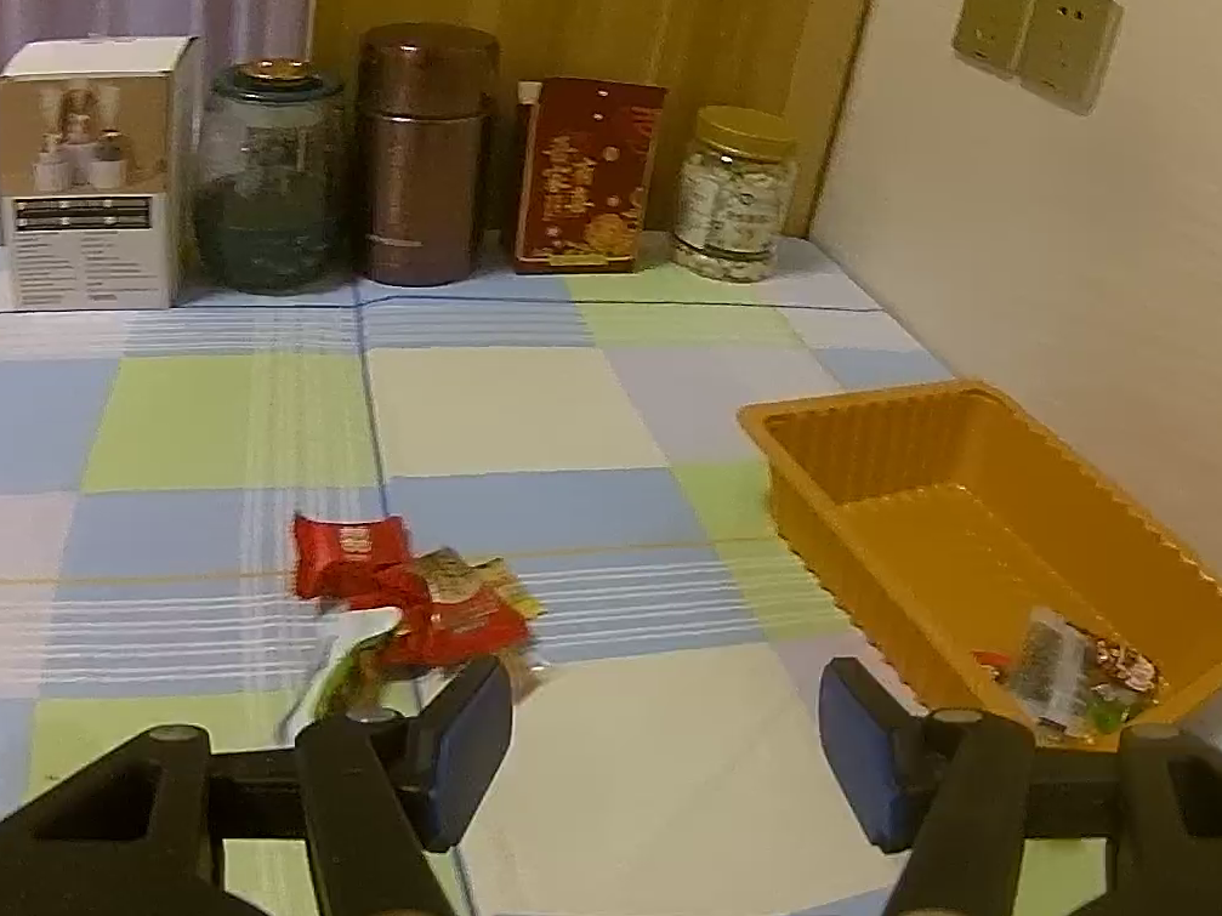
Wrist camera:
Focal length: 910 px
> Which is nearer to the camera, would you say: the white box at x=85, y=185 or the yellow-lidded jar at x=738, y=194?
the white box
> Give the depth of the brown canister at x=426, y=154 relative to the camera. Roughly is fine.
64 cm
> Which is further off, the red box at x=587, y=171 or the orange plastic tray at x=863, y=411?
the red box
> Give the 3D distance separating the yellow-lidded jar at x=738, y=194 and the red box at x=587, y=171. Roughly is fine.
14 cm
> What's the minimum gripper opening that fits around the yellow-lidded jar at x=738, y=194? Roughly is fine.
9 cm
